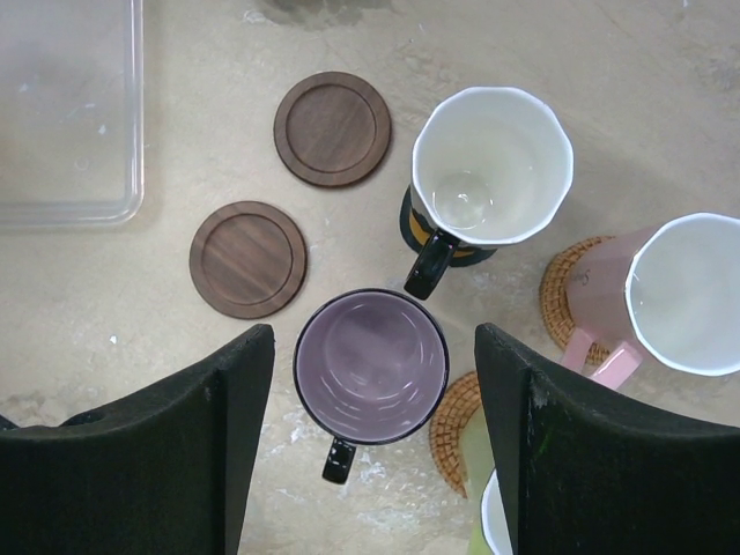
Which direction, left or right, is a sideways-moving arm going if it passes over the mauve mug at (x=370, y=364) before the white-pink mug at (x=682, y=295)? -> right
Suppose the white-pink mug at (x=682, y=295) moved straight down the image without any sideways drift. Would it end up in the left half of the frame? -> no
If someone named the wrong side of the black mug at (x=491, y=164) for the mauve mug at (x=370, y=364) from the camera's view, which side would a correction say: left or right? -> left
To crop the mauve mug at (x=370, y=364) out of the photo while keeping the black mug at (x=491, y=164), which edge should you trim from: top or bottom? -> bottom
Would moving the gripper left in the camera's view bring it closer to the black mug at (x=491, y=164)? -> no
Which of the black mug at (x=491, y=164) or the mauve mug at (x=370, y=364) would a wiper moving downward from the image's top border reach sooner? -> the black mug
